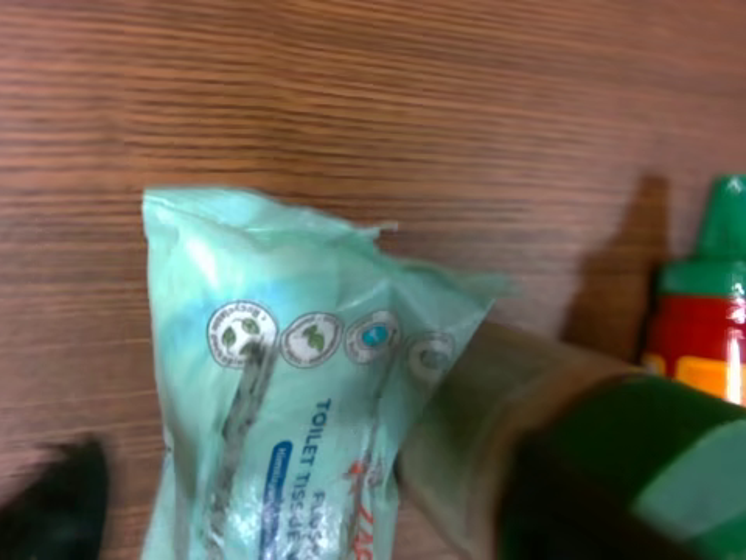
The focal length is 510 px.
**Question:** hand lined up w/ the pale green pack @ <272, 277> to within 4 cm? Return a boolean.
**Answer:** True

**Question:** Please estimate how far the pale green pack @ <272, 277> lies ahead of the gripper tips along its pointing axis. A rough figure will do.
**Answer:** Around 4 cm.

